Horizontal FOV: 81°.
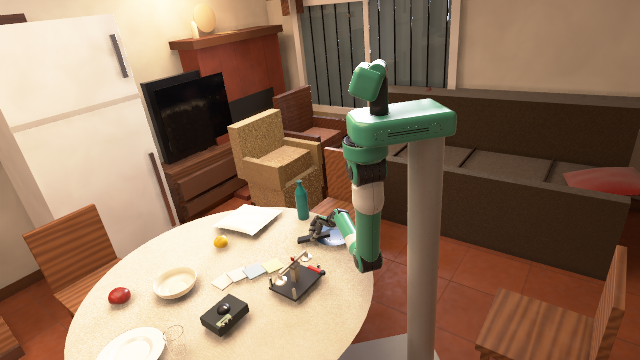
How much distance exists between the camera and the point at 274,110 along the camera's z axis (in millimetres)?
3796

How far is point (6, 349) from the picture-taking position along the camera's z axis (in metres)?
2.427

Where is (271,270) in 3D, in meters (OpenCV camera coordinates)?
(-0.237, 0.442, 1.829)

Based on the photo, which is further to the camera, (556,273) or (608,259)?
(556,273)

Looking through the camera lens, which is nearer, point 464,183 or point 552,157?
point 464,183

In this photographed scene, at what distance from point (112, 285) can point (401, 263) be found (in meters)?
1.998

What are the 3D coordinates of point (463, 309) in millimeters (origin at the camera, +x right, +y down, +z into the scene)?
(949, 857, 2475)

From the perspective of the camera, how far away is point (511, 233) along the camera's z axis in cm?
282.6

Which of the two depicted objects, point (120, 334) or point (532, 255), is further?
point (532, 255)

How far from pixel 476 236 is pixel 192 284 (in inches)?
88.47

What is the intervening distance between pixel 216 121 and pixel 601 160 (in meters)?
3.545

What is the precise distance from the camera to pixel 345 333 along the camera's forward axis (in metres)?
1.466

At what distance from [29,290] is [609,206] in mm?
4375

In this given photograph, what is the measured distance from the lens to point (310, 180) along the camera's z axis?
367.3 cm

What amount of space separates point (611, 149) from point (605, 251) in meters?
0.925

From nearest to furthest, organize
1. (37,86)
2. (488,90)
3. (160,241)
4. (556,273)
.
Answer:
(160,241), (37,86), (556,273), (488,90)

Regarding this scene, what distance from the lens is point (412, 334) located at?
1617mm

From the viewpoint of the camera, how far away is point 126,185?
2.939 metres

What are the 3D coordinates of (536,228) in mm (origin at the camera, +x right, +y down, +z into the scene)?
(1561, 350, 2697)

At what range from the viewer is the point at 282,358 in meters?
1.393

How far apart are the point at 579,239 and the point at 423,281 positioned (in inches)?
68.91

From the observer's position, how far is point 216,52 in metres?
3.861

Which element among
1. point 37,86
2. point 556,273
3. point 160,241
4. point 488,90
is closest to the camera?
point 160,241
